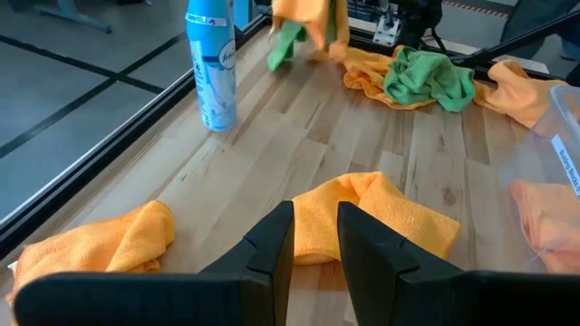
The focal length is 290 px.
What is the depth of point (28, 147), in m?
1.52
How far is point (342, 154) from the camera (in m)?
0.47
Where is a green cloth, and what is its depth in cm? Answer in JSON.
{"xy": [423, 77], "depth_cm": 53.8}
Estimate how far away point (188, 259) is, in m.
0.33
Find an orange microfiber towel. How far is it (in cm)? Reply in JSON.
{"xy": [365, 189], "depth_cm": 37.2}
